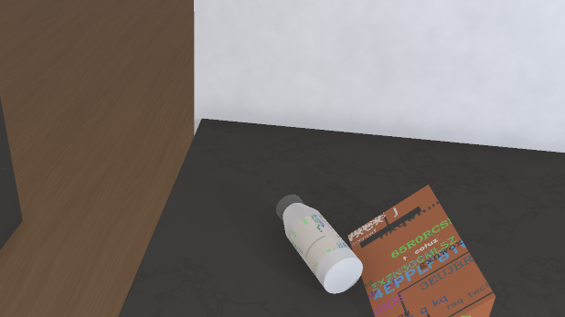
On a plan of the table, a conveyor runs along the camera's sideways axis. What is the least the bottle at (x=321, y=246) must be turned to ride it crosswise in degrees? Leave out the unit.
28
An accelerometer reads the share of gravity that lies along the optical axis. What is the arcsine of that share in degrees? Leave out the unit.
31
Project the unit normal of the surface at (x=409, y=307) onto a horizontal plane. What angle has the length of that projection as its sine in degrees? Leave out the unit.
40
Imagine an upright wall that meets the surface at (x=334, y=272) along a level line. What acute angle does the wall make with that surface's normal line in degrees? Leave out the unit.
89
